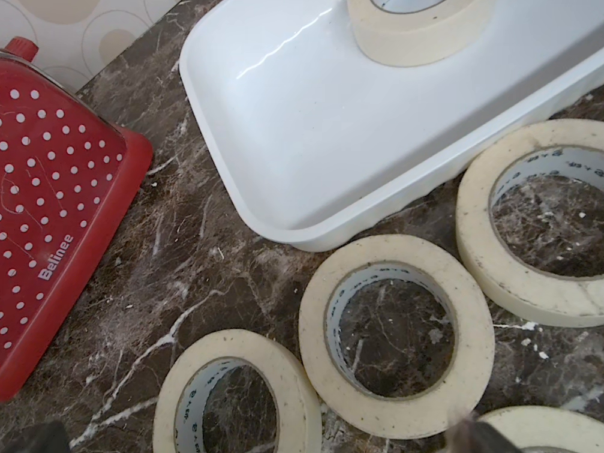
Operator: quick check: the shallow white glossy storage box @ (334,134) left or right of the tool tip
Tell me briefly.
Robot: Should be right.
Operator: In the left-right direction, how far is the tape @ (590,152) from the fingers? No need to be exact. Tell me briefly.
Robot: About 20 cm right, I think.
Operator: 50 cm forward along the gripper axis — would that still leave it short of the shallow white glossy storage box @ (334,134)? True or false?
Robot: false
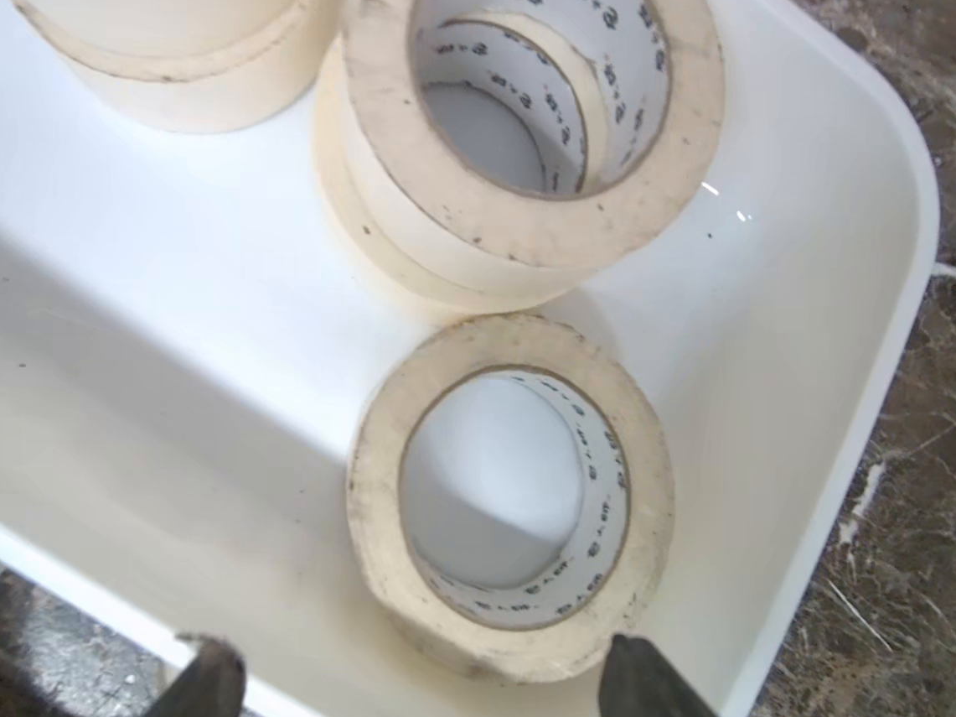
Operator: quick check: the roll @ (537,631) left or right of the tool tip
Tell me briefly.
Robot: Should be right.
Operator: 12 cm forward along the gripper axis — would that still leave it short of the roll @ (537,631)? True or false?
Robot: false
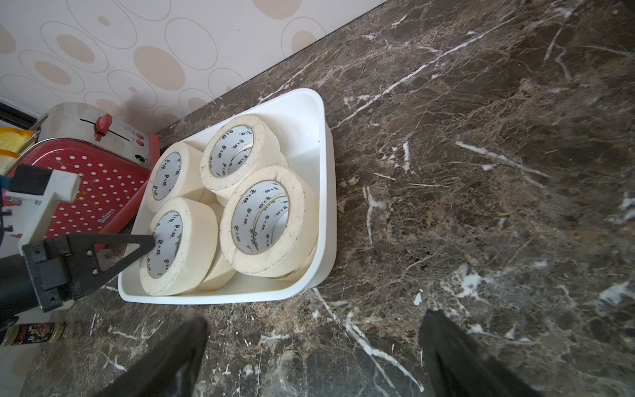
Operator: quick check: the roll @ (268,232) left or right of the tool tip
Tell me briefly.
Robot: Should be left.
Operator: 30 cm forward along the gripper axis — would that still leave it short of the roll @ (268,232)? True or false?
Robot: false
